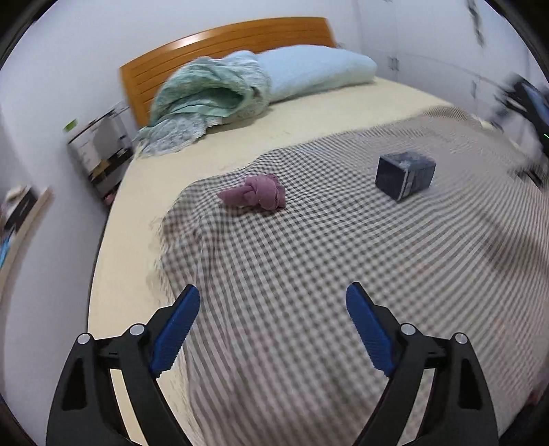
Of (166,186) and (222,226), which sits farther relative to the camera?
(166,186)

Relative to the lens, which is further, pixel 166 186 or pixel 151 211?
pixel 166 186

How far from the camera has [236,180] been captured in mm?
469

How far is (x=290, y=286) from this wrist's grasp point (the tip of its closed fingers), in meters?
0.165

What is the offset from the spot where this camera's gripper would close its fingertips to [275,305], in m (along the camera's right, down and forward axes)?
(0.006, 0.065, 0.142)

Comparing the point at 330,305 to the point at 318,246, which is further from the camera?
the point at 318,246

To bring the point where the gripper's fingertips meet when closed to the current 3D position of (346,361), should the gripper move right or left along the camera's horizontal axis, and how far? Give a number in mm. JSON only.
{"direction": "right", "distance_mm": 88}

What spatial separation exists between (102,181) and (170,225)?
122.8cm

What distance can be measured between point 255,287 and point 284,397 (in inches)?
6.30

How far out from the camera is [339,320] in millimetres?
241

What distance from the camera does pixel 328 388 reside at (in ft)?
0.617

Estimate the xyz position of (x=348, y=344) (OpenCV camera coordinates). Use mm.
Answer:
(93, 138, 218)

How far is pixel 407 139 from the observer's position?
52.2cm

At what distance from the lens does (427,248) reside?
27.5 cm

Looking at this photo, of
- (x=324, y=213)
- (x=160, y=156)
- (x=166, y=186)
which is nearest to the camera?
(x=324, y=213)

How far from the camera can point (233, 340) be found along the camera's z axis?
0.812 feet

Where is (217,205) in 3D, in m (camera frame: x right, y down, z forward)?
(-0.099, -0.046, 0.377)

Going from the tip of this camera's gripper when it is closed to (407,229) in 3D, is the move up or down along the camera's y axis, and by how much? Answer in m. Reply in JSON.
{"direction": "up", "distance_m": 0.038}

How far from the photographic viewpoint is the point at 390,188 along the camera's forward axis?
1.166 feet

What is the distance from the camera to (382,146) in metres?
0.513

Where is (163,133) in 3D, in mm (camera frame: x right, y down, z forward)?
(-436, -390, 707)

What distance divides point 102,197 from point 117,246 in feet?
3.577

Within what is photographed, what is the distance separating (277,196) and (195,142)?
0.611 meters

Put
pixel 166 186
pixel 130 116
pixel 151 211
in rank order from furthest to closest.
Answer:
1. pixel 130 116
2. pixel 166 186
3. pixel 151 211

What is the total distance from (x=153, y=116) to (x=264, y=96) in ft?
1.509

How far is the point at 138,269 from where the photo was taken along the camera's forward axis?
37.6cm

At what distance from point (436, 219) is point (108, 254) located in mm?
754
